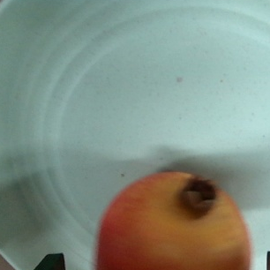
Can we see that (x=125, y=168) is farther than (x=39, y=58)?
Yes

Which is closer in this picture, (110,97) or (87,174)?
(110,97)

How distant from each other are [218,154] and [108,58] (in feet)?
0.26

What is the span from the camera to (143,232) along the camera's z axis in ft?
0.50

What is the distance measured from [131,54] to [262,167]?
0.310 ft

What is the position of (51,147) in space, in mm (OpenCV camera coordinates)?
(-45, 7, 196)

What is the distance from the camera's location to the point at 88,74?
0.18 metres

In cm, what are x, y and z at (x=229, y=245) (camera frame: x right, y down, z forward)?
(4.3, 5.1, 15.1)

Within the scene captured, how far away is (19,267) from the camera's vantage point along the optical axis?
0.21m

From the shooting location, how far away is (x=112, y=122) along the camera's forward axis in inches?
7.36

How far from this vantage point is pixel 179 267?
0.15 m

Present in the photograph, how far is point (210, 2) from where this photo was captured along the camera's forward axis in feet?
0.50

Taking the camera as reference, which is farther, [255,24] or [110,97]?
[110,97]

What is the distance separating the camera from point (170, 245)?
148 mm

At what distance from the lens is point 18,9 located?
15.4 cm

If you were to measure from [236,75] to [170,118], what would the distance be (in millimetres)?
41

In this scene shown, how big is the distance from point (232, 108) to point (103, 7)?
8.0cm
